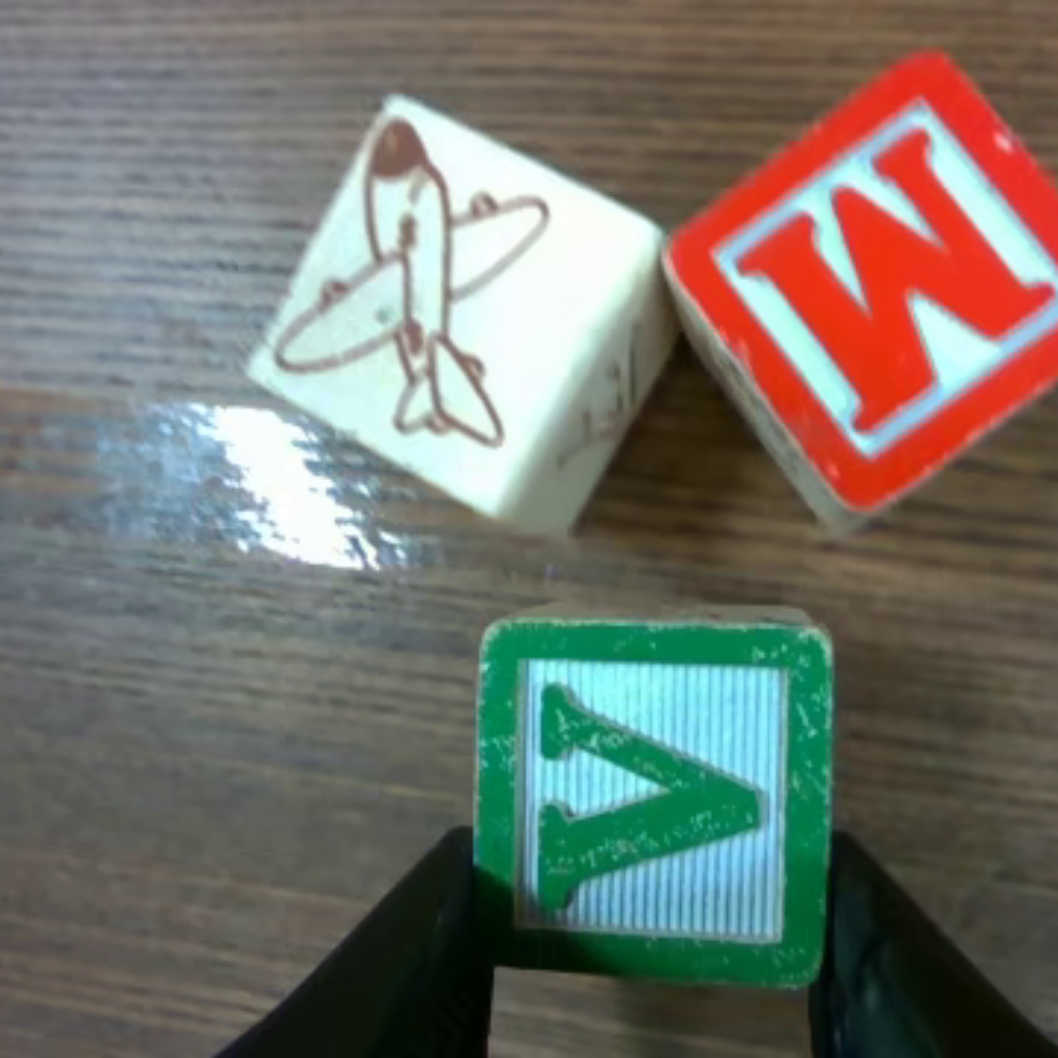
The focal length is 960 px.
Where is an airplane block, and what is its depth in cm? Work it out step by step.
Location: (474, 327)
Edges: (401, 466), (555, 172)
Size in the image = √((555 − 401)² + (466 − 172)²) = 332 px
Real size ≈ 3.0 cm
Distance from the camera = focal length × real size / size in the image = 960 × 3.0 / 332 = 8.7 cm
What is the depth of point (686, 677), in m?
0.081
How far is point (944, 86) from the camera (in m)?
0.081
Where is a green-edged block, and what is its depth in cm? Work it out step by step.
Location: (650, 812)
Edges: (651, 975), (656, 614)
Size in the image = √((656 − 651)² + (975 − 614)²) = 361 px
Real size ≈ 3.0 cm
Distance from the camera = focal length × real size / size in the image = 960 × 3.0 / 361 = 8.0 cm
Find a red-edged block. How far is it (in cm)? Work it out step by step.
Location: (900, 283)
Edges: (789, 151), (993, 424)
Size in the image = √((993 − 789)² + (424 − 151)²) = 341 px
Real size ≈ 2.9 cm
Distance from the camera = focal length × real size / size in the image = 960 × 2.9 / 341 = 8.2 cm
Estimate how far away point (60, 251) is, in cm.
12.6
